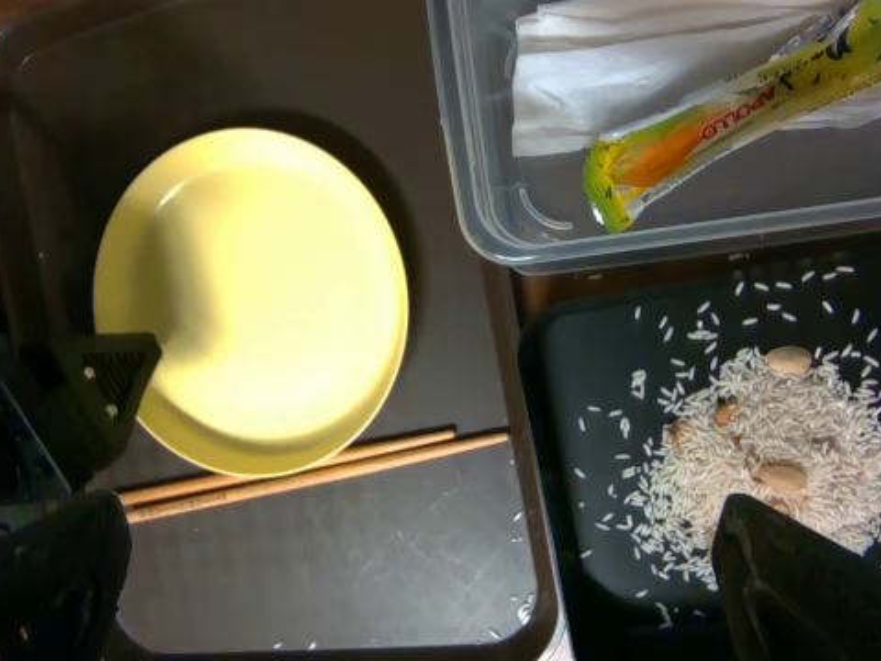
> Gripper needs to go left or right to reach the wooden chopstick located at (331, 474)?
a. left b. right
a
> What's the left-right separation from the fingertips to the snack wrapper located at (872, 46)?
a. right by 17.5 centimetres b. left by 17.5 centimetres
a
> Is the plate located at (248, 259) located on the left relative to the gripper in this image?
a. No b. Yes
b
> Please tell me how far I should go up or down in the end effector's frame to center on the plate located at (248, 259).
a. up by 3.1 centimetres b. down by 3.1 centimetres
b
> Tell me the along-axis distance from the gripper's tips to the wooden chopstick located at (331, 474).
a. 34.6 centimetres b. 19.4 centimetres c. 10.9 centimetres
b
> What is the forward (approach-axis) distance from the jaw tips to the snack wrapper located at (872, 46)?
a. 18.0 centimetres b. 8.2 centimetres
a
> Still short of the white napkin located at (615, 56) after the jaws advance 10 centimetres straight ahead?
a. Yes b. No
a
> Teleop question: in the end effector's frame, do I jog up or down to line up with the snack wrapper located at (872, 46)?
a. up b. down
a
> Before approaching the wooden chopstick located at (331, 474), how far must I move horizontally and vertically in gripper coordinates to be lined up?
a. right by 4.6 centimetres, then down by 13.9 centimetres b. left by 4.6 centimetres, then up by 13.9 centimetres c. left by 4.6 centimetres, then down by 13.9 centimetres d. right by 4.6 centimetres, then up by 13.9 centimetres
c
